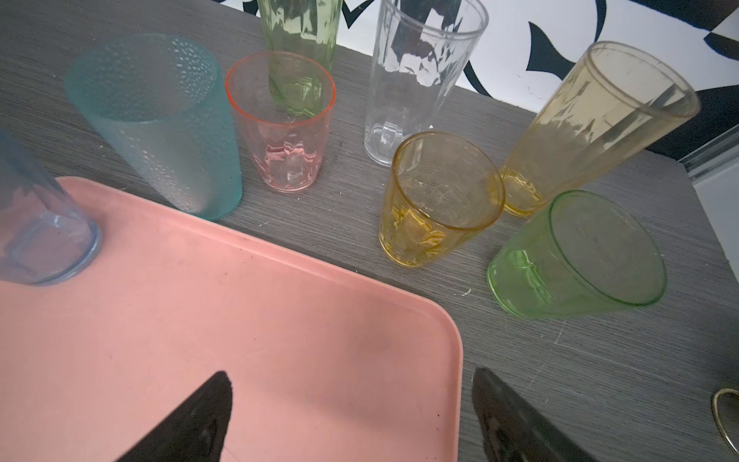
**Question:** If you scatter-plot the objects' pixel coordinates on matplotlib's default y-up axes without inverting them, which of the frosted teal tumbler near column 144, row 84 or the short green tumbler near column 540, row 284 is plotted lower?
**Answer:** the frosted teal tumbler

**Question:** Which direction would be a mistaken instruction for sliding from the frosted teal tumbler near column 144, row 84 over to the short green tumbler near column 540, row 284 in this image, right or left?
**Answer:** left

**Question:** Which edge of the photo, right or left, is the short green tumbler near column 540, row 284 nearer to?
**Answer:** right

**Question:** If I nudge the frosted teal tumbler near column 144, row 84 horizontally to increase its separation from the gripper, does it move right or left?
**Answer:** left

